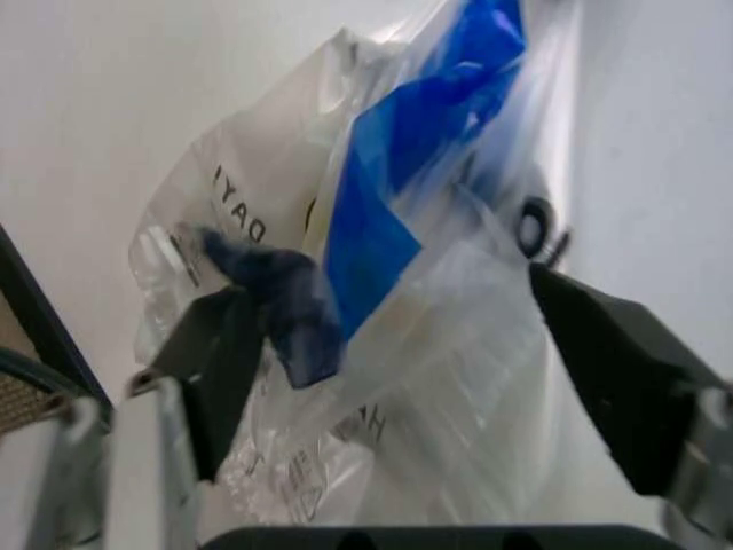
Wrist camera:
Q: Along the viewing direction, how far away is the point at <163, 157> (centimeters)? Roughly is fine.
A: 38 cm
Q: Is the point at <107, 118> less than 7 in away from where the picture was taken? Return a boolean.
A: False
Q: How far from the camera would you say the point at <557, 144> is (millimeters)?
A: 237 mm
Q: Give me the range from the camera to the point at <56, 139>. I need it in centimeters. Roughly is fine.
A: 44 cm
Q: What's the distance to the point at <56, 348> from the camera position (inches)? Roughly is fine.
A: 17 in
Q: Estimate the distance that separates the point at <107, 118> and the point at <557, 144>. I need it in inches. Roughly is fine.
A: 18 in
